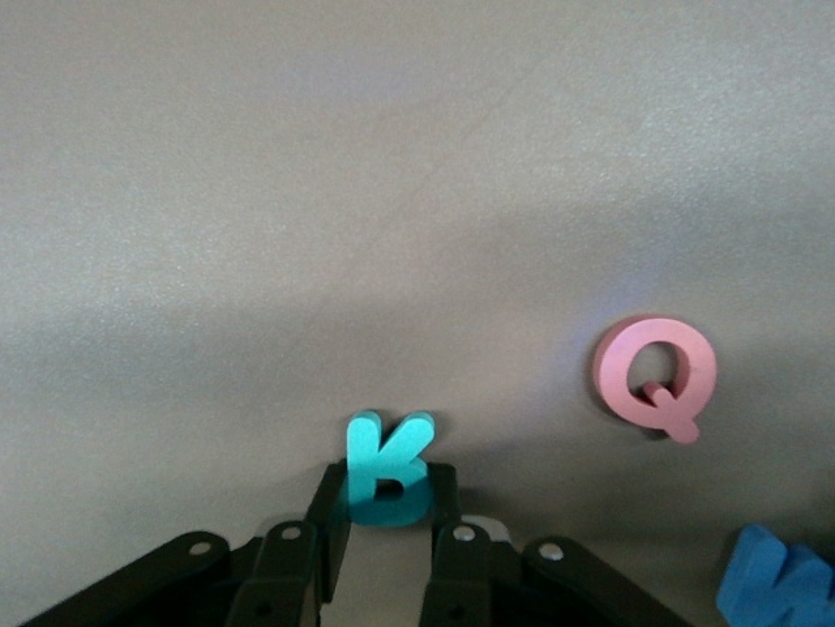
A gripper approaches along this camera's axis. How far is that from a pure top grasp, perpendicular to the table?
8 degrees

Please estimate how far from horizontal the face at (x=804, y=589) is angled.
1 degree

